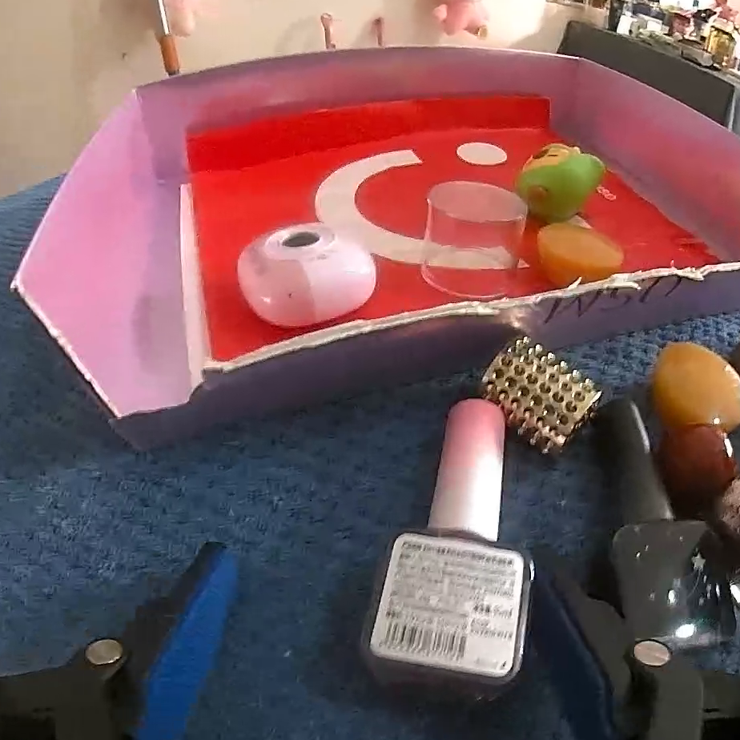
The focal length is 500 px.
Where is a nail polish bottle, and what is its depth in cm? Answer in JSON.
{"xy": [448, 620], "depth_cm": 9.3}
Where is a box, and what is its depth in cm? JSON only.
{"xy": [109, 273], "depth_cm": 14.7}
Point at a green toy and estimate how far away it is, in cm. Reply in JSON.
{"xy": [559, 178], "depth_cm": 20.2}
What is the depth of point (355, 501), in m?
0.13
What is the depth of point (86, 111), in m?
0.93
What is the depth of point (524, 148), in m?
0.28
